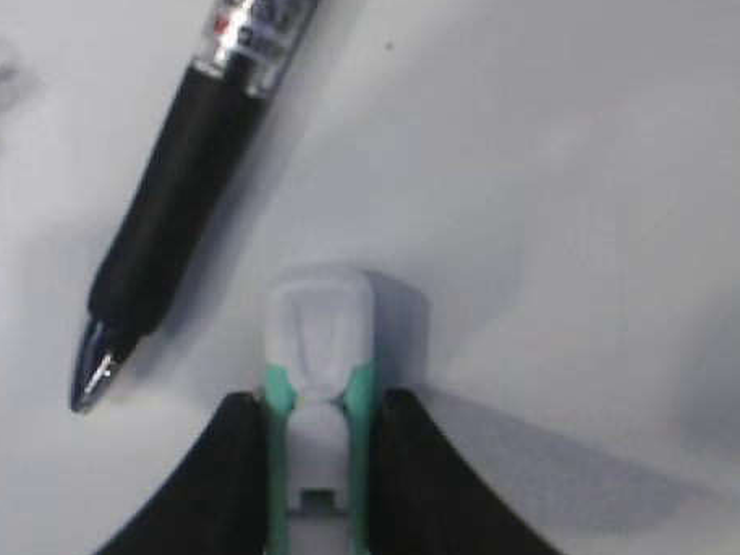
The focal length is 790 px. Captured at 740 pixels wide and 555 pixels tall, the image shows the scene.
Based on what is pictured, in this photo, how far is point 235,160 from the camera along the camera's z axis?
10.8cm

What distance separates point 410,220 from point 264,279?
23mm

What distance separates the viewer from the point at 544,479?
12.4 centimetres

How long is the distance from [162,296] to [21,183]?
0.029 meters

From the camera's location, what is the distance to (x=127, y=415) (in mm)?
123

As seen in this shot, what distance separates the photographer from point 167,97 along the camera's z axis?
0.113m

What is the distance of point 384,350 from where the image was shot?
12.0 centimetres

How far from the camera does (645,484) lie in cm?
12.3

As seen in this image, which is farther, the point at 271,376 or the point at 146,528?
the point at 271,376

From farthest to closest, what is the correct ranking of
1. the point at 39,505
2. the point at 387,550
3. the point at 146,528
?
the point at 39,505 > the point at 387,550 > the point at 146,528

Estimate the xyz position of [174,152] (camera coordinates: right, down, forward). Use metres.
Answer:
(-0.026, -0.017, 0.105)

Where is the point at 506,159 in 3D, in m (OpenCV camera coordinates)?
(0.019, -0.017, 0.114)

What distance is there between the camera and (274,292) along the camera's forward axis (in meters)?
0.112

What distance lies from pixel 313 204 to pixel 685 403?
0.202 ft

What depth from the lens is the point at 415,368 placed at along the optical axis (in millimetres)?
120

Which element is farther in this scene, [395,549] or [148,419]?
[148,419]

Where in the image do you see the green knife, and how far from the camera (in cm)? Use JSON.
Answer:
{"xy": [313, 361], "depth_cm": 10.8}

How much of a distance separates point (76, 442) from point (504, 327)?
0.069m
